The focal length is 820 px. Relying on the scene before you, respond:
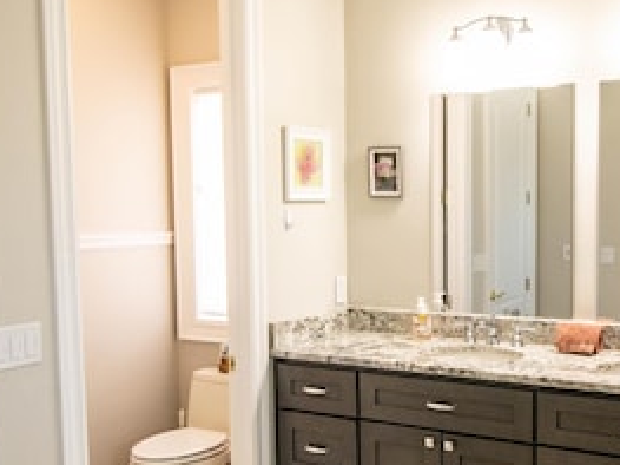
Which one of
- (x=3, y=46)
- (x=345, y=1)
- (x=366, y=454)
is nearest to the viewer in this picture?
(x=3, y=46)

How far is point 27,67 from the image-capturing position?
2349 mm

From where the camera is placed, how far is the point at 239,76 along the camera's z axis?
314 cm

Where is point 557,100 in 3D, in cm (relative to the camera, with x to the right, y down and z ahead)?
(96, -51, 317)

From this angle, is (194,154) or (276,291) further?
(194,154)

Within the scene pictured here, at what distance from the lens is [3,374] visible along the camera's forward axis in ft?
7.45

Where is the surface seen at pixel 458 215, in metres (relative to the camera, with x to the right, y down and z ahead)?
(0.63, -0.07, 3.42)

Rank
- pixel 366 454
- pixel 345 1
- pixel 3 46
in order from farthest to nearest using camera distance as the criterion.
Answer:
pixel 345 1 → pixel 366 454 → pixel 3 46

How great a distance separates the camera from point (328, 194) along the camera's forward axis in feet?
11.7

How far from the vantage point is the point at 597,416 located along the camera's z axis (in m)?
2.49

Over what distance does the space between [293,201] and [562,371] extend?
4.25ft

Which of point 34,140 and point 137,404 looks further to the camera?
point 137,404

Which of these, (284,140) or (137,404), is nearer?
(284,140)

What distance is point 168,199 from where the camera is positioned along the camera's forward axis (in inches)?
167

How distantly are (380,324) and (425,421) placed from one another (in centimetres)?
78

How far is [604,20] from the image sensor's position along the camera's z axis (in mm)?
3056

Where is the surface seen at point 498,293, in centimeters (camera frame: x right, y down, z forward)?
(77, 25, 330)

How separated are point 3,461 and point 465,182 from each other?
2.03 meters

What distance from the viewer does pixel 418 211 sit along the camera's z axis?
3508 mm

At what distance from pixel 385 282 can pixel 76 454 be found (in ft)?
5.22

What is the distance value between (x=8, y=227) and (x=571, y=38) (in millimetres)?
2119

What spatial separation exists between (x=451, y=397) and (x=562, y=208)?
0.90 m

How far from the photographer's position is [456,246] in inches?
135
